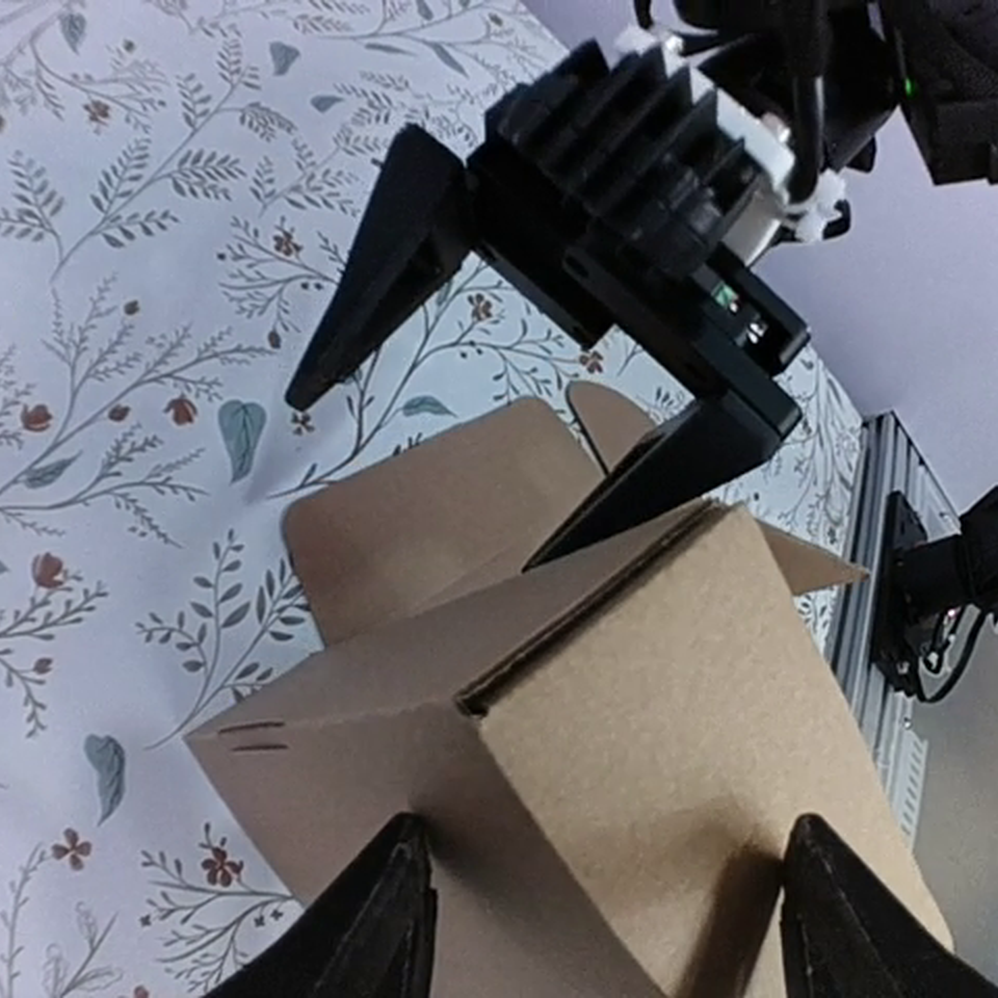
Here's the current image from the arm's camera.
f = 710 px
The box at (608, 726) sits 31 millimetres from the gripper's fingertips.
